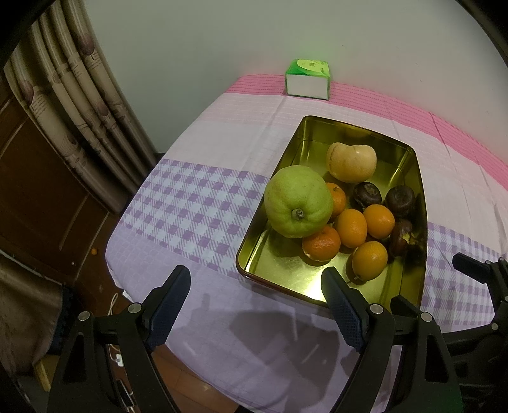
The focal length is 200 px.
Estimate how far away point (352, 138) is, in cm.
24.8
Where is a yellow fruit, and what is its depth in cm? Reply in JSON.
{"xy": [369, 260], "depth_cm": 15.8}
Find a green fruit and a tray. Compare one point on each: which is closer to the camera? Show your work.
Green fruit: at (298, 202), depth ≈ 14.4 cm
Tray: at (269, 258), depth ≈ 20.4 cm
Comparison: 14.4 < 20.4
Closer to the camera: green fruit
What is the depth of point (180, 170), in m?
0.29
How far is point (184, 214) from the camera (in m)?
0.25
